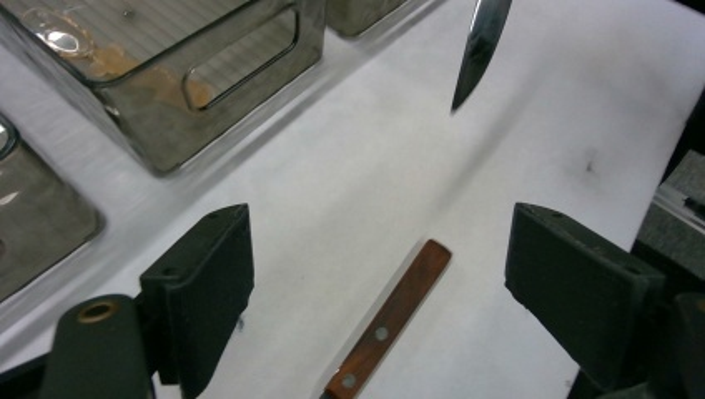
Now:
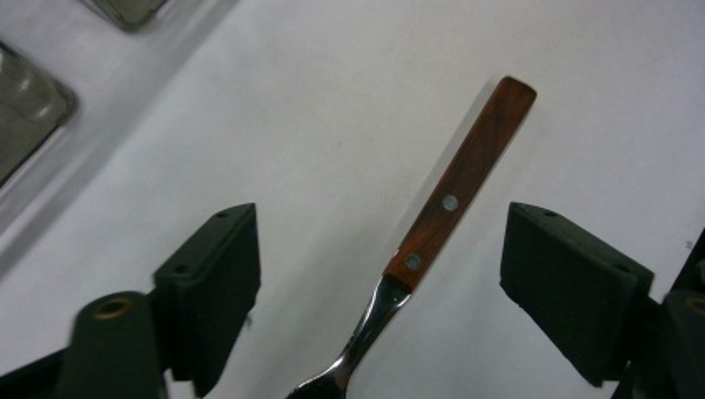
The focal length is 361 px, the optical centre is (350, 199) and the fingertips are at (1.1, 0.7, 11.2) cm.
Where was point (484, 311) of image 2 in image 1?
out of view
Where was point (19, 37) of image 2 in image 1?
[73, 171]
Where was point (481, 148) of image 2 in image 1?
[408, 292]
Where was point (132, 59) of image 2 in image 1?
[155, 196]
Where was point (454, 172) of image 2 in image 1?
[387, 308]
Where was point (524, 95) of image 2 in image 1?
[442, 255]
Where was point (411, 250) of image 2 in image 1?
[348, 371]
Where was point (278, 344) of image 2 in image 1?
out of view
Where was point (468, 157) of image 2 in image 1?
[398, 298]
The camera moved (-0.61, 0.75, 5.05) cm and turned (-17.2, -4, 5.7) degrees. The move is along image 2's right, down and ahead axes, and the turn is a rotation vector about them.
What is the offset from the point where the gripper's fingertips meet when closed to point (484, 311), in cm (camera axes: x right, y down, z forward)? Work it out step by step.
In image 1: out of view, so can't triangulate
Estimated depth ~ 14.1 cm
Right of the camera = (x - centre x) * depth / focal length = (484 - 350) * 14.1 / 361 = 5.2 cm
Down from the camera = (y - centre y) * depth / focal length = (311 - 199) * 14.1 / 361 = 4.4 cm
From the fingertips = (right, down, depth) - fingertips = (5.2, 4.4, 14.1) - (1.1, 0.7, 11.2) = (4.1, 3.7, 2.9) cm
If I closed now, would that point be between the fingertips? no
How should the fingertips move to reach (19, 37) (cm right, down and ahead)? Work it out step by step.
In image 1: (73, 171)
Lens distortion: small
Corrected for the turn = (73, 171) rotated by (17.2, 4, -5.7) degrees = (90, 88)
Parallax in x = 90 - 19 = 71 px
Pixels from centre = 90 - 350 = -260 px
Depth = (focal length * move right - pixels from centre * move ahead) / parallax = (361 * (-0.61) - (-260) * 5.05) / 71 = (-220.21 - (-1313)) / 71 = 1092.79 / 71 = 15.4 cm
Right of the camera = (x - centre x) * depth / focal length = (19 - 350) * 15.4 / 361 = -14.1 cm
Down from the camera = (y - centre y) * depth / focal length = (37 - 199) * 15.4 / 361 = -6.9 cm
From the fingertips = (right, down, depth) - fingertips = (-14.1, -6.9, 15.4) - (1.1, 0.7, 11.2) = (-15.2, -7.6, 4.2) cm
If I closed now, would that point be between the fingertips? no
